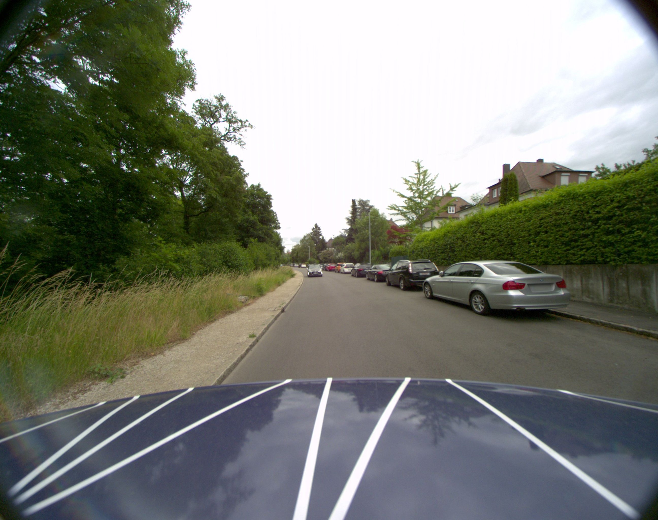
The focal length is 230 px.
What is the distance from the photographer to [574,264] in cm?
674

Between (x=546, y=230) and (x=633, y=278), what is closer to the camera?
(x=633, y=278)

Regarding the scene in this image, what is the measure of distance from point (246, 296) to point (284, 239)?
38.4 meters

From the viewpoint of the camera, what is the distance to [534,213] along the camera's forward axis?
325 inches

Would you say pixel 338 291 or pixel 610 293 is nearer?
pixel 610 293

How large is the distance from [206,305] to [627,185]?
11.3 metres

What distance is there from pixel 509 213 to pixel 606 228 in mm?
3873

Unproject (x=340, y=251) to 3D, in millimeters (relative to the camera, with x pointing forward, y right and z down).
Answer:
(52355, 2299, -2452)

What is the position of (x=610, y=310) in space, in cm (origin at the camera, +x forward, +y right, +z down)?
(595, 721, 123)

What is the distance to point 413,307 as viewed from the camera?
805cm

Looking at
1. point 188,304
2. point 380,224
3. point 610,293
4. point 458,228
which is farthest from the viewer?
point 380,224

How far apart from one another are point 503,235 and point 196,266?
12880mm

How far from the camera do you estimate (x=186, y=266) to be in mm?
8289

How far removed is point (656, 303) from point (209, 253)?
14.8 metres

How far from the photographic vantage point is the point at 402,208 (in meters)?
32.4

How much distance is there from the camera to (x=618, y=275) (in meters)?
5.77

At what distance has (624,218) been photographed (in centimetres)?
581

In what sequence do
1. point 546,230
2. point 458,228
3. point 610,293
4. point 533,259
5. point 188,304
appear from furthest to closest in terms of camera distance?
point 458,228, point 533,259, point 546,230, point 610,293, point 188,304

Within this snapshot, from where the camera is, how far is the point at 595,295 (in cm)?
628

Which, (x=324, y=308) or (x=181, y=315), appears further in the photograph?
(x=324, y=308)

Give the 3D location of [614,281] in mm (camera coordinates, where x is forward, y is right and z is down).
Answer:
(5822, 7168, 483)

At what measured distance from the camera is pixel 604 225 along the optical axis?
246 inches

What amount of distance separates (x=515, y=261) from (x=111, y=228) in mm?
15713
